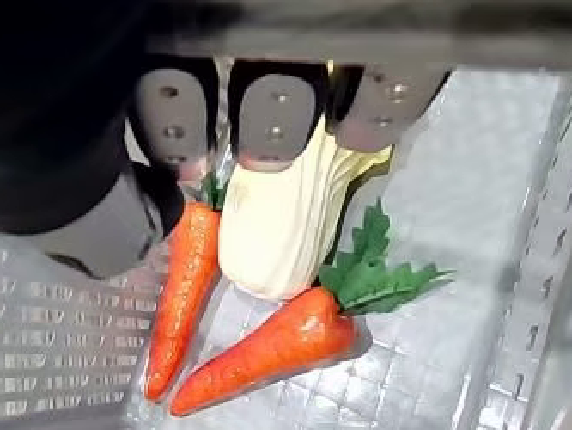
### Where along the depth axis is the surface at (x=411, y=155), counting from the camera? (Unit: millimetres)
It's 342 millimetres away.

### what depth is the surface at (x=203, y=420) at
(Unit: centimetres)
Somewhere near 34.2 centimetres.

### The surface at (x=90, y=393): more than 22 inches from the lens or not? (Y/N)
N

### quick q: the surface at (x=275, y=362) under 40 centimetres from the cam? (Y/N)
Y

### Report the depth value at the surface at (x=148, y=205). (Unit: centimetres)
Maybe 10.2 centimetres.

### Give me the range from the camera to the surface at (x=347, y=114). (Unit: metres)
Roughly 0.106 metres.

